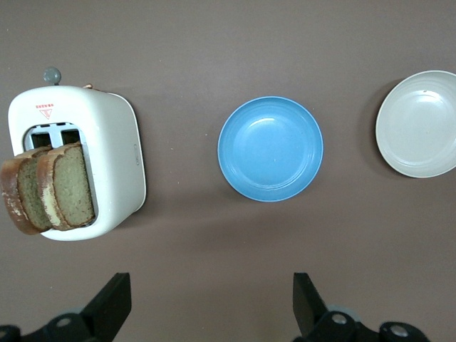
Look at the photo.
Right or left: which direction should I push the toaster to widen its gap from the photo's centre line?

left

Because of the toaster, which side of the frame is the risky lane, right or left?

left

